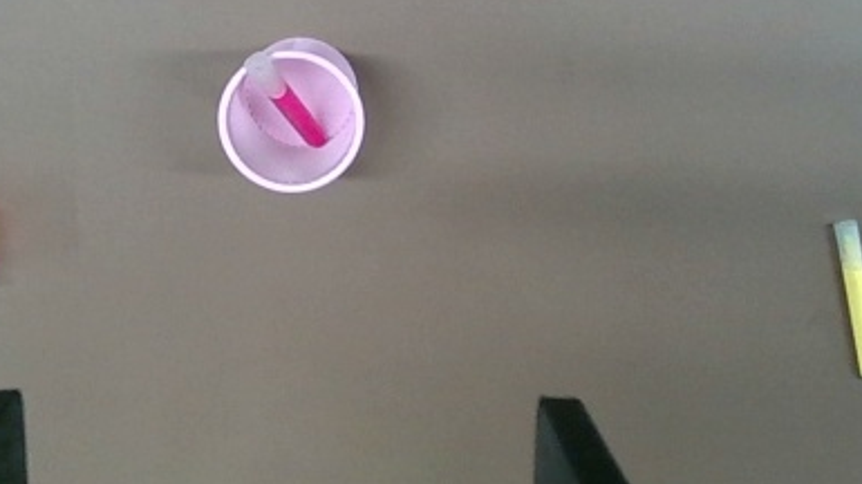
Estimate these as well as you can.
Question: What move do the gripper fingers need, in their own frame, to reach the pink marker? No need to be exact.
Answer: 34 mm to the left, 62 mm up and 374 mm forward in the gripper frame.

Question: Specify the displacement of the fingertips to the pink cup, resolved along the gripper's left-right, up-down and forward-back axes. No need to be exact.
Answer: Approximately 41 mm to the left, 7 mm up and 445 mm forward.

